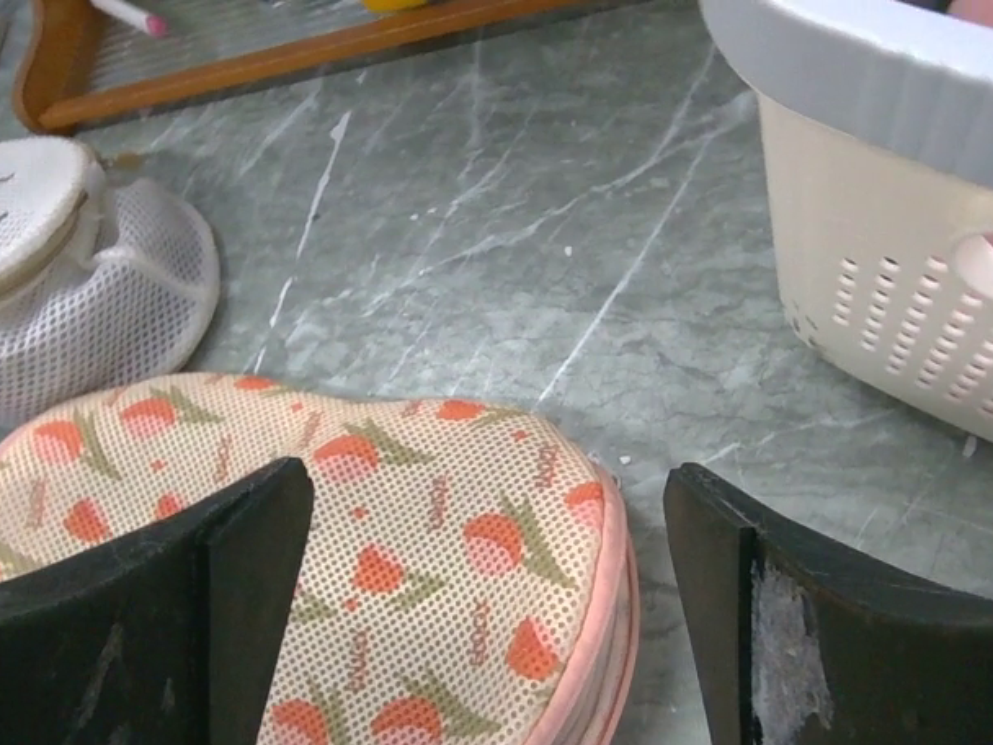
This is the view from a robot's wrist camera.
Prompt: Under 250 mm from my fingertips to the basket at pixel (961, 134)?
Response: Yes

Prompt: Under 500 mm from my fingertips to the laundry bag at pixel (13, 276)?
Response: Yes

